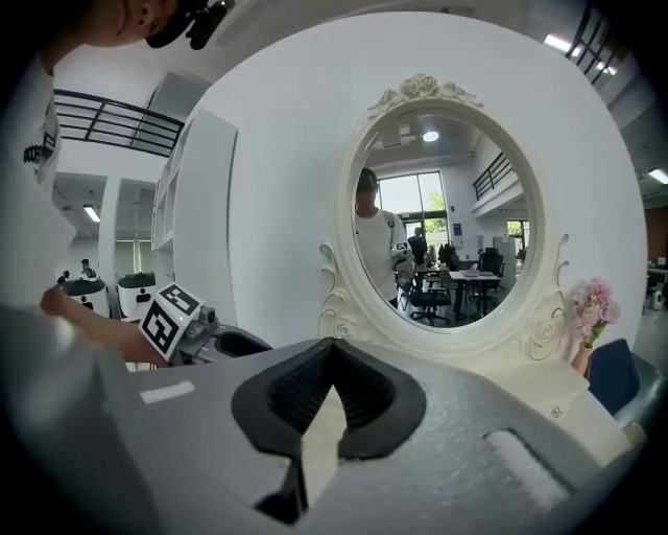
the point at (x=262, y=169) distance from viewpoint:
52.7 cm
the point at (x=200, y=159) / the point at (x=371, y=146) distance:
73.1 cm
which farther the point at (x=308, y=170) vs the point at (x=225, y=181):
the point at (x=225, y=181)
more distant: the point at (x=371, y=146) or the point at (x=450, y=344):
the point at (x=371, y=146)
